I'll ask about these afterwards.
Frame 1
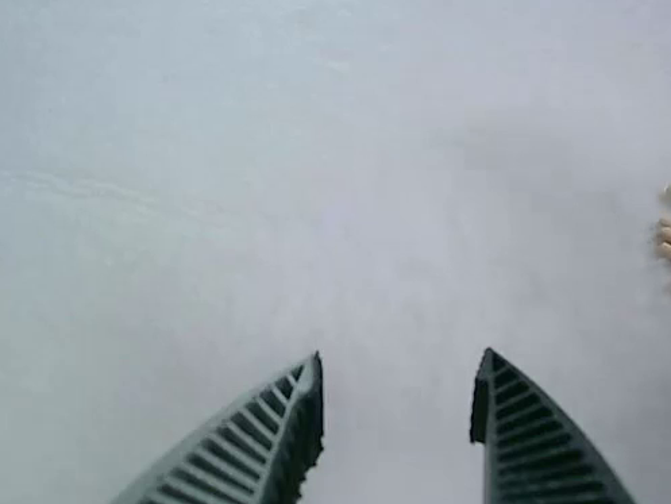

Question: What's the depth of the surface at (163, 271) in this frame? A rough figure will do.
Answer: The camera is 24 centimeters from the surface at (163, 271).

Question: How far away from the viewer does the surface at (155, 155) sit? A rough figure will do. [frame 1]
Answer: 26 centimeters.

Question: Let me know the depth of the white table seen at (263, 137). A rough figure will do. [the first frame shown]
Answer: The camera is 26 centimeters from the white table seen at (263, 137).

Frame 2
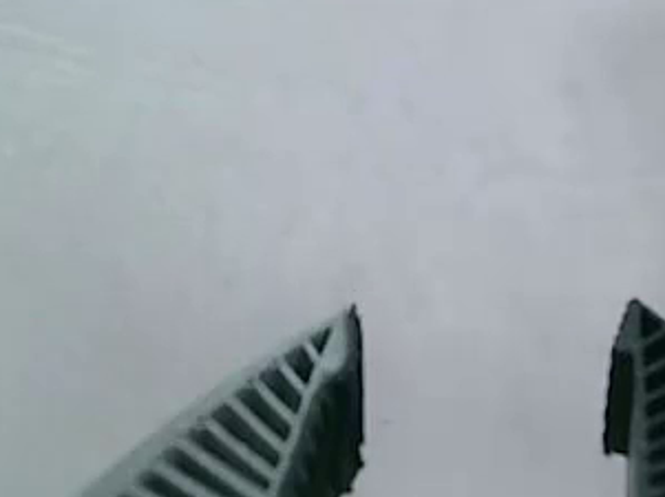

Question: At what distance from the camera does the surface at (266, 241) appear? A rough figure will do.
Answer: Approximately 22 centimeters.

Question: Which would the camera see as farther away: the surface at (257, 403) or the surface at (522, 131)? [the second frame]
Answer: That's the surface at (522, 131).

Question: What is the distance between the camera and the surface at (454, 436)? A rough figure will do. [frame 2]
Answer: Depth: 20 centimeters.

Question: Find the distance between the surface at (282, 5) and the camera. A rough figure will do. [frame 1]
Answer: I'd estimate 30 centimeters.

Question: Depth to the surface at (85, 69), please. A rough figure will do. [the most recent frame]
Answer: The surface at (85, 69) sits about 25 centimeters away.

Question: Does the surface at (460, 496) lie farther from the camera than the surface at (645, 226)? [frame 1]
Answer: no

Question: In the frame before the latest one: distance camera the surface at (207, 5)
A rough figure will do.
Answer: Maybe 30 centimeters.

